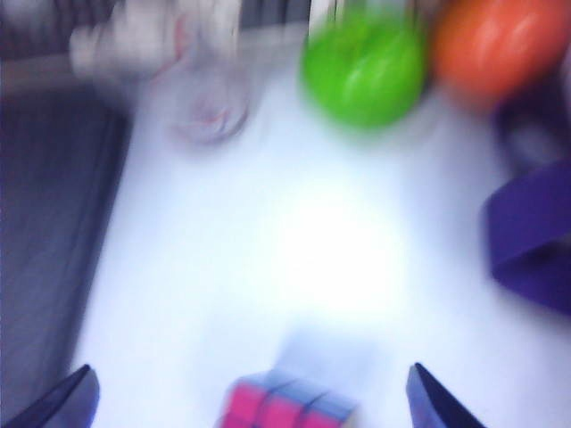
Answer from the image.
* **horizontal and vertical end effector correction for the cube at 291,406:** 0.008 m to the right and 0.101 m down
* **the cube at 291,406 depth along approach from the jaw tips:** 0.057 m
